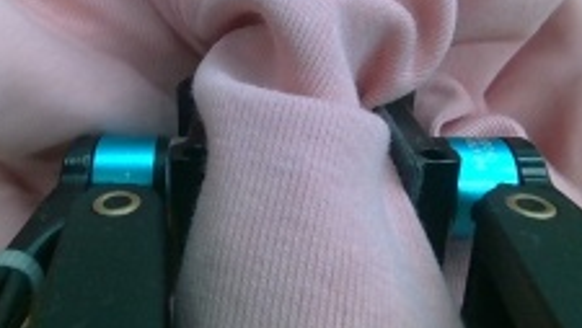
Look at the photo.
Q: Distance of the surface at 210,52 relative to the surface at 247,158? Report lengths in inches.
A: The Euclidean distance from the surface at 247,158 to the surface at 210,52 measures 0.9 inches.
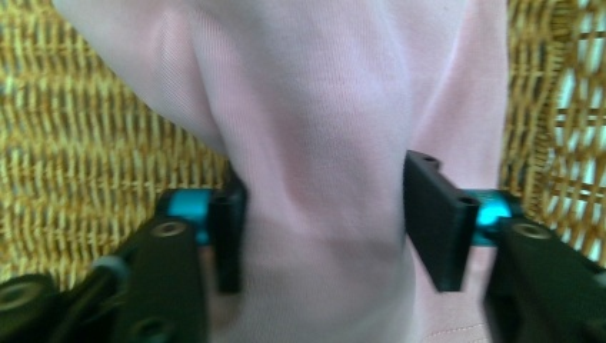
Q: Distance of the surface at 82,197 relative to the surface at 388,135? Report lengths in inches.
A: The Euclidean distance from the surface at 388,135 to the surface at 82,197 measures 5.8 inches.
